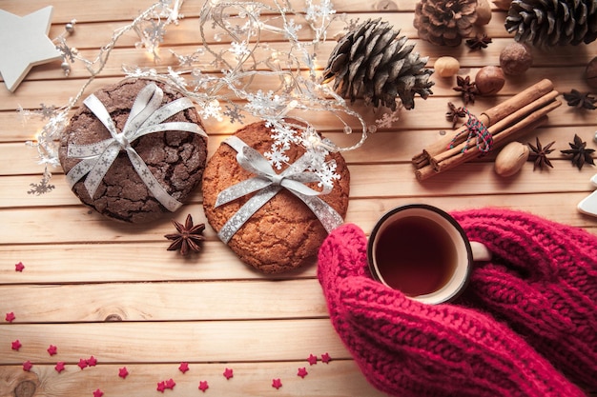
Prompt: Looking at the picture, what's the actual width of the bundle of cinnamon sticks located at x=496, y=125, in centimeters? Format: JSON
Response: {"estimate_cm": 2.5}

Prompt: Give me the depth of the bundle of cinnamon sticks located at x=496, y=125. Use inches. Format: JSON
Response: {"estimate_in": 18.0}

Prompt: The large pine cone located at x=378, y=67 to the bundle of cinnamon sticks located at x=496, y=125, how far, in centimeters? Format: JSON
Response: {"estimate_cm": 9.2}

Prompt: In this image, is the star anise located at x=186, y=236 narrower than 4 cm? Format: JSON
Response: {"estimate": true}

